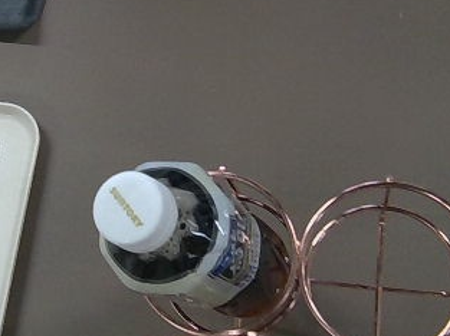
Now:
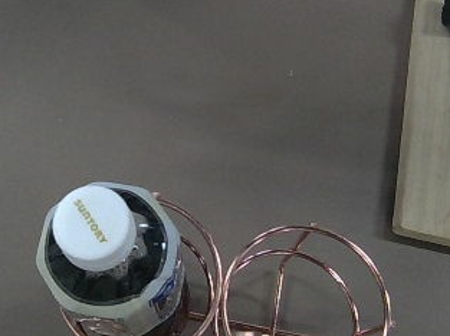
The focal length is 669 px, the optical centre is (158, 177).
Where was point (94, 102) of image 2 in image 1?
[229, 52]
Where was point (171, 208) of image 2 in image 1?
[307, 136]
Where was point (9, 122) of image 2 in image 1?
[157, 74]
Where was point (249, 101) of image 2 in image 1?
[366, 41]
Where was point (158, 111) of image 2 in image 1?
[286, 55]
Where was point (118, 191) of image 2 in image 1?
moved
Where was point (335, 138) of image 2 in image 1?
[448, 67]
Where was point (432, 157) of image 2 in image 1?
out of view
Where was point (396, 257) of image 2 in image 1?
out of view
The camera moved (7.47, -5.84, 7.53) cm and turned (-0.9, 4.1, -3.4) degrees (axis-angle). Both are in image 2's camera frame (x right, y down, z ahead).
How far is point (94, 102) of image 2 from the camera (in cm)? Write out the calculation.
Match in image 1: (229, 52)
Lens distortion: small
With the camera's turn undone = (229, 52) rotated by (0.9, -4.1, 3.4) degrees = (189, 45)
Shift in x = 189 - 94 = 95 px
Pixels from centre = 189 - 158 = 31 px
Depth = (focal length * move right - pixels from centre * move ahead) / shift = (669 * 7.47 - 31 * 7.53) / 95 = (4997.43 - 233.43) / 95 = 4764 / 95 = 50.1 cm
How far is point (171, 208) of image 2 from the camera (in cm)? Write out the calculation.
Match in image 1: (307, 136)
Lens distortion: small
With the camera's turn undone = (307, 136) rotated by (0.9, -4.1, 3.4) degrees = (260, 133)
Shift in x = 260 - 171 = 89 px
Pixels from centre = 260 - 158 = 102 px
Depth = (focal length * move right - pixels from centre * move ahead) / shift = (669 * 7.47 - 102 * 7.53) / 89 = (4997.43 - 768.06) / 89 = 4229.37 / 89 = 47.5 cm
